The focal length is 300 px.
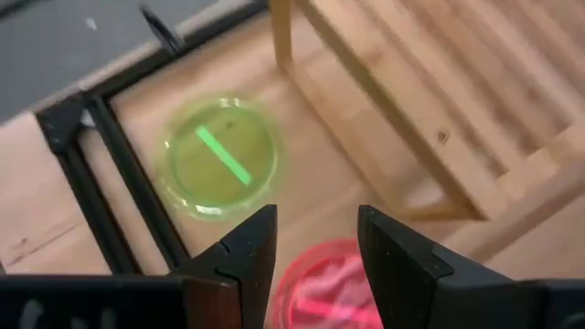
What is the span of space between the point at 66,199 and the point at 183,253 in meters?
0.163

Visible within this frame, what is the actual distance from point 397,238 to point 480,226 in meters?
0.337

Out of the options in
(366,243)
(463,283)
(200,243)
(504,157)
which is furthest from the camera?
(200,243)

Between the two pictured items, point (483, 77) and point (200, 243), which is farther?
point (200, 243)

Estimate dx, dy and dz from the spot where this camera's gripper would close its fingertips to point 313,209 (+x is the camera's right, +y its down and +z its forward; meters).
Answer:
(0.012, 0.032, 0.244)

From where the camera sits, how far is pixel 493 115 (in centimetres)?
19.6

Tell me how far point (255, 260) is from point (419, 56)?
0.194 meters

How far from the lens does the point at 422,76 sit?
202 mm

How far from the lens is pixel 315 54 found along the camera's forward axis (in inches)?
15.57

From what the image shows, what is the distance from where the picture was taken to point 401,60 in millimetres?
204

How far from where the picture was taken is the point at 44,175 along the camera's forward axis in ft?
1.192

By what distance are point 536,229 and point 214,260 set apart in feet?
1.365

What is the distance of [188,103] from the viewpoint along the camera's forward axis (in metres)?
0.382

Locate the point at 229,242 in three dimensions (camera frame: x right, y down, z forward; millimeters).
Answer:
(-16, 19, 73)

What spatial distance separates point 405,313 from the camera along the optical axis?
0.071 m

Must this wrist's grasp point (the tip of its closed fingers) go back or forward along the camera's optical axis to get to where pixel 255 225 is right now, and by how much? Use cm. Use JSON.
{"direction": "back", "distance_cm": 2.5}

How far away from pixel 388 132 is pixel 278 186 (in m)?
0.153

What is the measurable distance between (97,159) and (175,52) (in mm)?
169

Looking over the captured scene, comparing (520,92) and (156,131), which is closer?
(520,92)

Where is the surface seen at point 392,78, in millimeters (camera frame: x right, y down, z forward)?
(67, -61, 202)

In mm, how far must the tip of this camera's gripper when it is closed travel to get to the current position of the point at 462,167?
128

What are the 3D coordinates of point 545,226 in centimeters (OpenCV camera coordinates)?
(29.6, 7.0, 34.6)

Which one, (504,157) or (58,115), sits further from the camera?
(58,115)

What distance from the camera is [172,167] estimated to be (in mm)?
366

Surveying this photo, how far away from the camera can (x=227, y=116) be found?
1.243ft

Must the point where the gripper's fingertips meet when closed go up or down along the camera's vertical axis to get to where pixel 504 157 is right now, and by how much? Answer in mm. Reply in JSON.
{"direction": "up", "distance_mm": 25}

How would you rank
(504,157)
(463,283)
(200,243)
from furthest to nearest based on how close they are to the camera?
(200,243), (504,157), (463,283)
